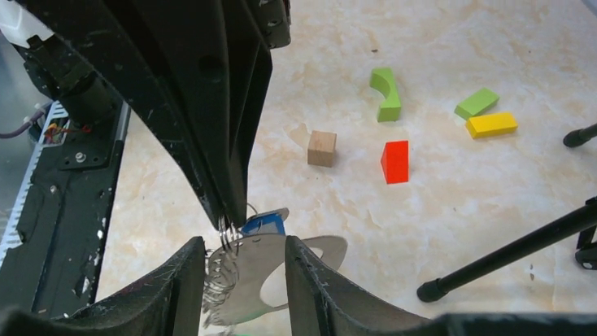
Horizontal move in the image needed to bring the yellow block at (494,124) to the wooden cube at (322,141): left.
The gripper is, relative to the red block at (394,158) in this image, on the left.
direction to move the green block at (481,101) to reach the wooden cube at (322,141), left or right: left
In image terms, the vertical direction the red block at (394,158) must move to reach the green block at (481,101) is up.
